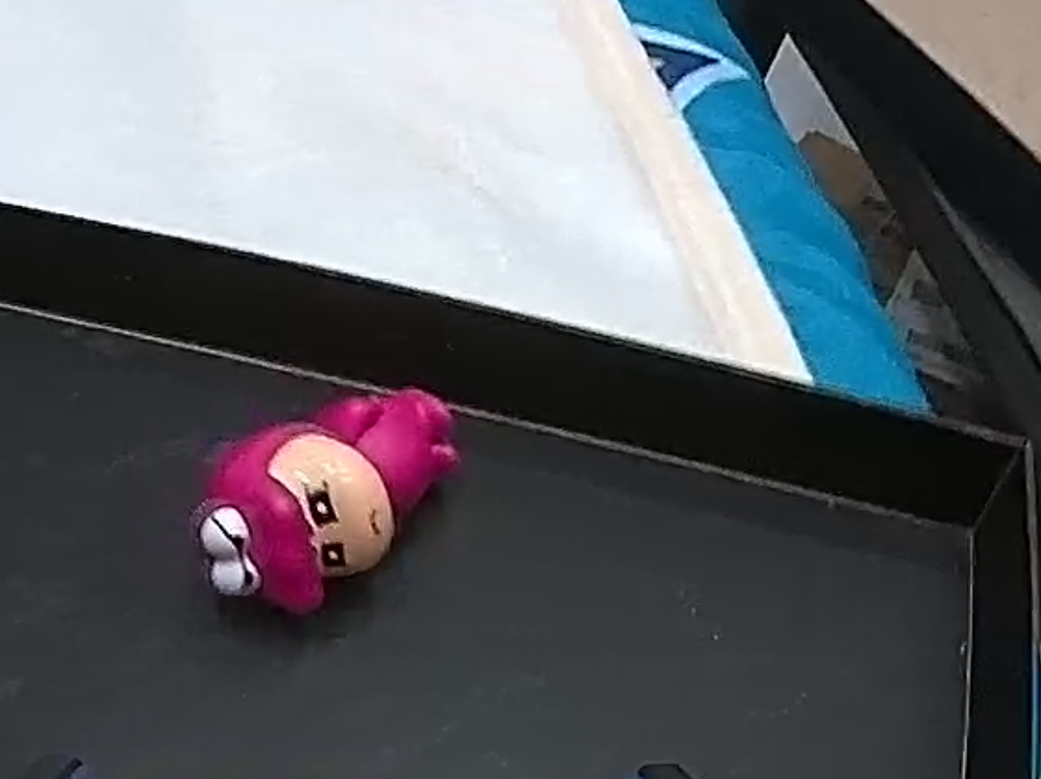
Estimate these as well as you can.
If the camera rolled a full turn around its lens axis, which side of the image would the pink figurine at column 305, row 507 be on, left or right?
a: left
b: right
a
Measuring sideways from the pink figurine, which edge of the frame, right or left, could a ruler reach only in the longest distance?
a: right
b: left
a
